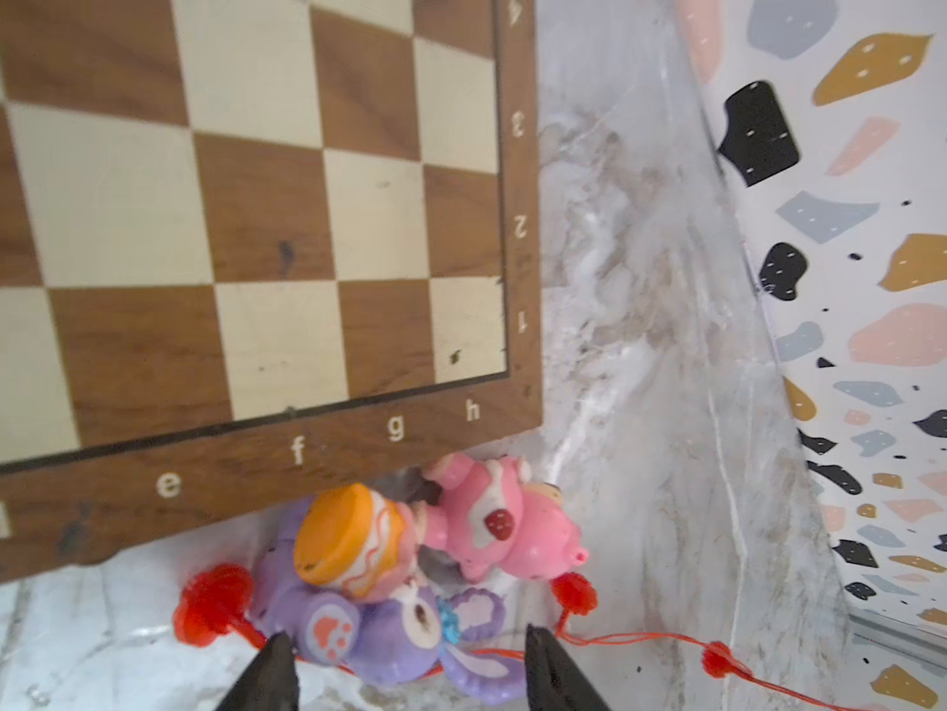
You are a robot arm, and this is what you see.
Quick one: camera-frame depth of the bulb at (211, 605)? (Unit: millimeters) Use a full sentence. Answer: The estimated depth of the bulb at (211, 605) from the camera is 110 millimeters.
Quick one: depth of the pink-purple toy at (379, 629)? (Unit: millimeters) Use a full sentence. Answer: The estimated depth of the pink-purple toy at (379, 629) from the camera is 109 millimeters.
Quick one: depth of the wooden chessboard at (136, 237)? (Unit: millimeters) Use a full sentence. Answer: The estimated depth of the wooden chessboard at (136, 237) from the camera is 78 millimeters.
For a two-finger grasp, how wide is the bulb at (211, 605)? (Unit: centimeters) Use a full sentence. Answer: Measured across, the bulb at (211, 605) comes to 1.7 centimeters.
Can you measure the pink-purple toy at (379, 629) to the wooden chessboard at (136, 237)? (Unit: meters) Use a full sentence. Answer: The estimated distance from the wooden chessboard at (136, 237) to the pink-purple toy at (379, 629) is 0.095 meters.
